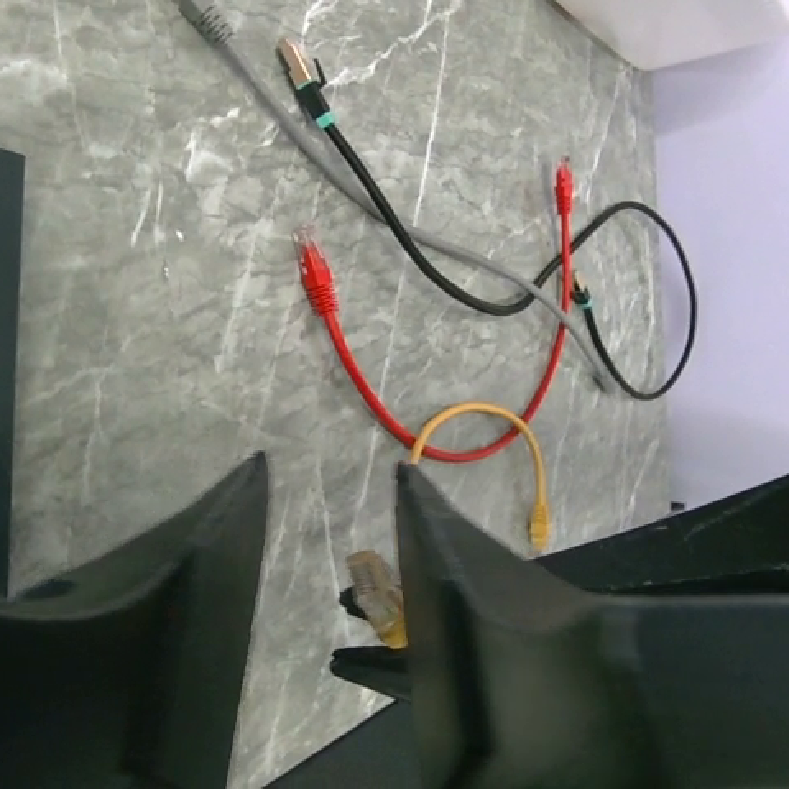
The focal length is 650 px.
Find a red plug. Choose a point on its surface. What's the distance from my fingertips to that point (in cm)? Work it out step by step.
Where the fingertips would meet: pixel (330, 475), depth: about 14.9 cm
Red plug: pixel (316, 275), depth: about 31.1 cm
Ahead = object depth - fingertip depth = 31.1 - 14.9 = 16.2 cm
Right of the fingertips: about -1.3 cm
Down from the fingertips: about -7.7 cm
Total distance = sqrt(ahead^2 + right^2 + down^2) = sqrt(16.2^2 + (-1.3)^2 + (-7.7)^2) = 18.0 cm
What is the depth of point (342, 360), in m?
0.327
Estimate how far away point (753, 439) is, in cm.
67.5
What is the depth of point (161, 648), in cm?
7.0
